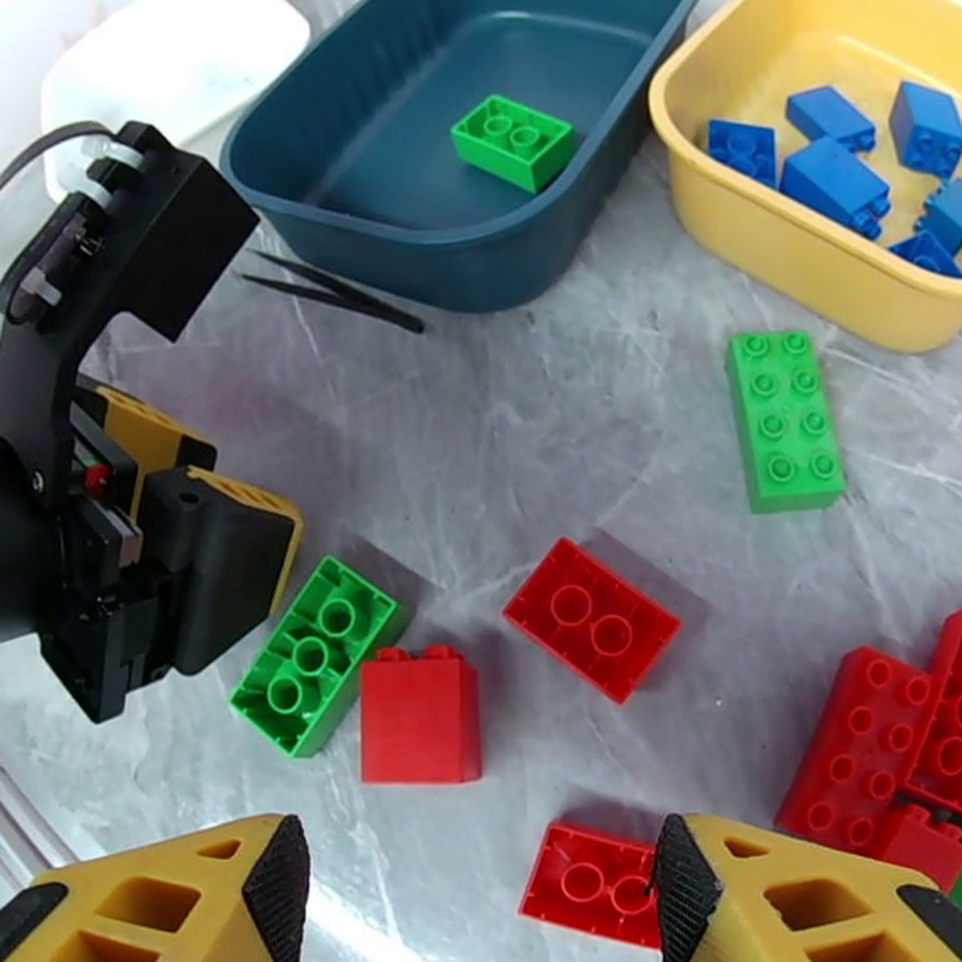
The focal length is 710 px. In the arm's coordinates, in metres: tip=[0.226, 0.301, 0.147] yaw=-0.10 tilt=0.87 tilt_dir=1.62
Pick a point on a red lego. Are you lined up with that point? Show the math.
Red lego: pixel (600, 873)
Going straight down, the gripper lands at: (560, 800)
Offset right in the picture ≈ 0.013 m
Offset up in the picture ≈ -0.023 m
Picture right, in the arm's axes = (cos(yaw), sin(yaw)) = (cos(-0.10), sin(-0.10)) = (0.995, -0.100)
Picture up, in the arm's axes = (-sin(yaw), cos(yaw)) = (0.100, 0.995)
Move = offset right × picture right + offset up × picture up = 0.013 × (0.995, -0.100) + (-0.023) × (0.100, 0.995) = (0.011, -0.024) m
Target = tip + move = (0.226, 0.301) + (0.011, -0.024) = (0.237, 0.277) m
Length of the move = √(0.011² + (-0.024)²) = 0.026 m
Lined up (within 0.02 m)? 0.026 ≥ 0.02, so no
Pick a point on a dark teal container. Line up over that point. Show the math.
Dark teal container: pixel (457, 252)
Going straight down, the gripper lands at: (560, 800)
Offset right in the picture ≈ -0.022 m
Offset up in the picture ≈ 0.176 m
Picture right, in the arm's axes = (cos(yaw), sin(yaw)) = (cos(-0.10), sin(-0.10)) = (0.995, -0.100)
Picture up, in the arm's axes = (-sin(yaw), cos(yaw)) = (0.100, 0.995)
Move = offset right × picture right + offset up × picture up = -0.022 × (0.995, -0.100) + 0.176 × (0.100, 0.995) = (-0.004, 0.177) m
Target = tip + move = (0.226, 0.301) + (-0.004, 0.177) = (0.222, 0.478) m
Length of the move = √((-0.004)² + 0.177²) = 0.177 m
Lined up already (within 0.02 m)? 0.177 ≥ 0.02, so no
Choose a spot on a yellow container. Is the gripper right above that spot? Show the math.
Yellow container: pixel (826, 269)
Going straight down, the gripper lands at: (560, 800)
Offset right in the picture ≈ 0.110 m
Offset up in the picture ≈ 0.168 m
Picture right, in the arm's axes = (cos(yaw), sin(yaw)) = (cos(-0.10), sin(-0.10)) = (0.995, -0.100)
Picture up, in the arm's axes = (-sin(yaw), cos(yaw)) = (0.100, 0.995)
Move = offset right × picture right + offset up × picture up = 0.110 × (0.995, -0.100) + 0.168 × (0.100, 0.995) = (0.126, 0.156) m
Target = tip + move = (0.226, 0.301) + (0.126, 0.156) = (0.352, 0.457) m
Length of the move = √(0.126² + 0.156²) = 0.201 m
Lined up (within 0.02 m)? 0.201 ≥ 0.02, so no
